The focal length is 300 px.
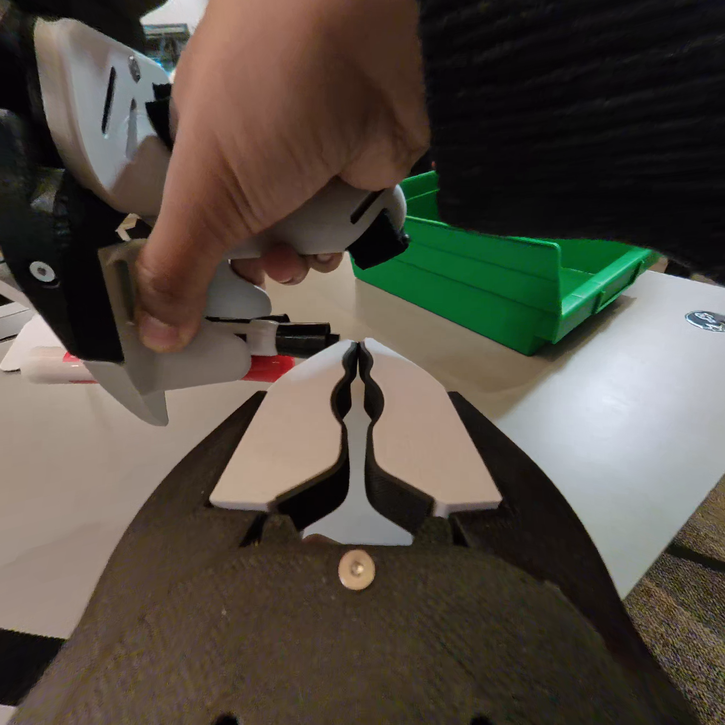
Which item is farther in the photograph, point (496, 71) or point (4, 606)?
point (4, 606)

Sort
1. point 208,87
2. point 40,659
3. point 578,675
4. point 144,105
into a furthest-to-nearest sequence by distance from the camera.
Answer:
1. point 40,659
2. point 144,105
3. point 208,87
4. point 578,675

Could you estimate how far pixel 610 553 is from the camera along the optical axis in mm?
151

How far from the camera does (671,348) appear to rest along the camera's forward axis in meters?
0.26

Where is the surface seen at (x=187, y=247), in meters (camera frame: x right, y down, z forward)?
(-0.051, -0.034, 0.089)

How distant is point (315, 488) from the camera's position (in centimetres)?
6.7

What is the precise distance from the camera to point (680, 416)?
20.6 centimetres

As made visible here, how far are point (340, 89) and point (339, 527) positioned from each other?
0.625 feet

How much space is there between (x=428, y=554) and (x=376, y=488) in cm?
2.2

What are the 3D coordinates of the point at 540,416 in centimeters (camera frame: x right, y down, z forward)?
(12.9, 3.9, 22.0)

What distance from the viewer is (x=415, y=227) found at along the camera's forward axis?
0.950 ft

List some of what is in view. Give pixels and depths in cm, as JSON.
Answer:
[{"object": "green bin", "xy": [490, 298], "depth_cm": 26.4}, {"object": "light table", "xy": [588, 411], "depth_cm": 21.9}]

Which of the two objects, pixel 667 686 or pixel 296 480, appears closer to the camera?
pixel 667 686

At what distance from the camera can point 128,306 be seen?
11.0cm

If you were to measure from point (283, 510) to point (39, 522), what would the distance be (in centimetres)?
25.3

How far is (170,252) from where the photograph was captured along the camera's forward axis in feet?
0.29

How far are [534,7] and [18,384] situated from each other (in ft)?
1.63

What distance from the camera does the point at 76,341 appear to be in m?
0.10
